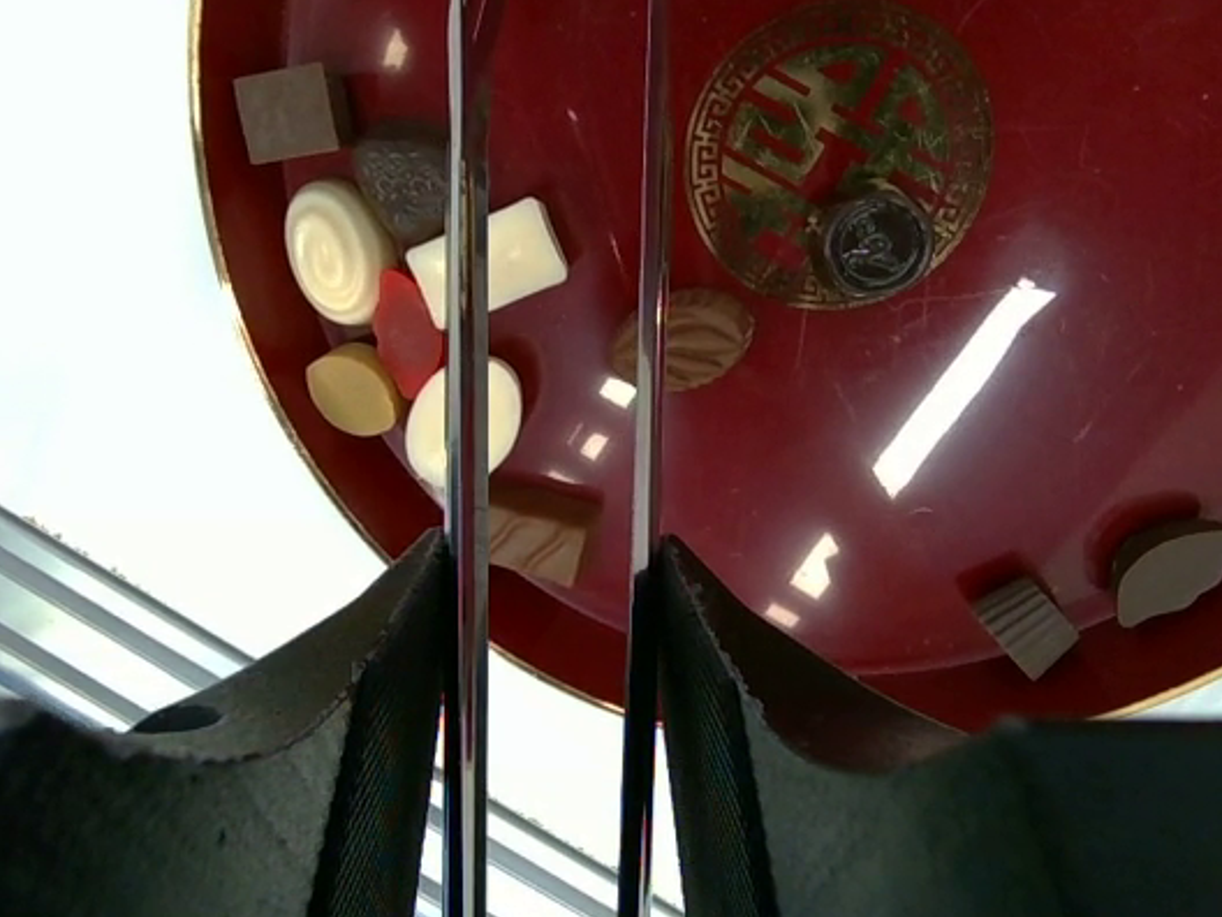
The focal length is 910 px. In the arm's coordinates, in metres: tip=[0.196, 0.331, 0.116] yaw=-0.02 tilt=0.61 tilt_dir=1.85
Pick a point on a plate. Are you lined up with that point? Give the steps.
Plate: at (1065, 72)
Spot straight below the gripper: (631, 412)
Gap right in the picture ~ 0.094 m
Gap up in the picture ~ 0.082 m
Picture right, in the arm's axes = (cos(yaw), sin(yaw)) = (cos(-0.02), sin(-0.02)) = (1.000, -0.020)
Picture up, in the arm's axes = (-sin(yaw), cos(yaw)) = (0.020, 1.000)
Move = gap right * picture right + gap up * picture up = 0.094 * (1.000, -0.020) + 0.082 * (0.020, 1.000) = (0.096, 0.080) m
Target = tip + move = (0.196, 0.331) + (0.096, 0.080) = (0.292, 0.411) m
Length of the move = sqrt(0.096**2 + 0.080**2) = 0.125 m
Lined up (within 0.02 m)? 0.125 >= 0.02, so no
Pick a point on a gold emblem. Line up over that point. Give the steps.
Gold emblem: at (850, 91)
Spot straight below the gripper: (631, 412)
Gap right in the picture ~ 0.048 m
Gap up in the picture ~ 0.079 m
Picture right, in the arm's axes = (cos(yaw), sin(yaw)) = (cos(-0.02), sin(-0.02)) = (1.000, -0.020)
Picture up, in the arm's axes = (-sin(yaw), cos(yaw)) = (0.020, 1.000)
Move = gap right * picture right + gap up * picture up = 0.048 * (1.000, -0.020) + 0.079 * (0.020, 1.000) = (0.050, 0.078) m
Target = tip + move = (0.196, 0.331) + (0.050, 0.078) = (0.246, 0.409) m
Length of the move = sqrt(0.050**2 + 0.078**2) = 0.093 m
Already lined up (within 0.02 m)? 0.093 >= 0.02, so no
